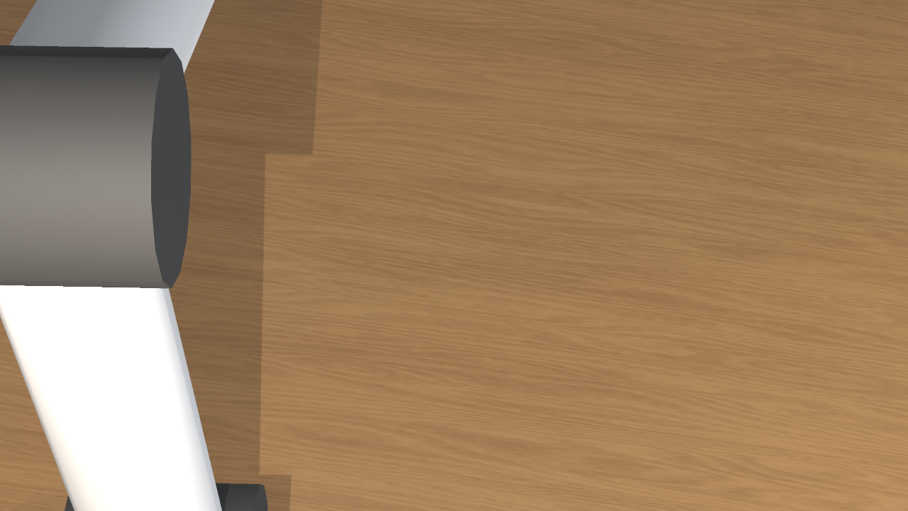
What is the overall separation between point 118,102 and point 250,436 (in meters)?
0.565

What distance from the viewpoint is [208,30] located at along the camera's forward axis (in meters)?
1.390

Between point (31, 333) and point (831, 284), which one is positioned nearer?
point (31, 333)

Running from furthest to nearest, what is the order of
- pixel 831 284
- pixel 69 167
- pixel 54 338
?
pixel 831 284
pixel 54 338
pixel 69 167

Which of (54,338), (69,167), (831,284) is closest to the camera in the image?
(69,167)

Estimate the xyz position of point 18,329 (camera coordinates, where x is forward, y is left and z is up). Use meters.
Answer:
(0.829, 0.189, -0.032)

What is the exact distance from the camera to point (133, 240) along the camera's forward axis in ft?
2.435

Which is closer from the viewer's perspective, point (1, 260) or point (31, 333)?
point (1, 260)

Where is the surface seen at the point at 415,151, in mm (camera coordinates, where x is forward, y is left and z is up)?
(1352, 27, 73)

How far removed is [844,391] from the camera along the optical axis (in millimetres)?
1281

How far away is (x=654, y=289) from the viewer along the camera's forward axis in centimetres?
131.0

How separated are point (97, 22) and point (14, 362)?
1.727 feet

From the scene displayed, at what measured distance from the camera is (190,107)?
1.367 m

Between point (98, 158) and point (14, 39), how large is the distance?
125 millimetres

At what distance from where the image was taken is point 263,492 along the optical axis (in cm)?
111.3

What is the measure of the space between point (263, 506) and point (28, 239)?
40.4 centimetres

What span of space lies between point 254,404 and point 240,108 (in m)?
0.222

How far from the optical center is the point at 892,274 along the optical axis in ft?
4.304

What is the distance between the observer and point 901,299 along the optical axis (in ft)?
4.281

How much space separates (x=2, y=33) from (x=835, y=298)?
2.049 feet

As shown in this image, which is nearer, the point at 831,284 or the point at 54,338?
the point at 54,338

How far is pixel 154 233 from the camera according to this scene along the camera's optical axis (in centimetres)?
74.1

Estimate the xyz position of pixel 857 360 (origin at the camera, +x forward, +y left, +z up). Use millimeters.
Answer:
(1289, -272, -70)
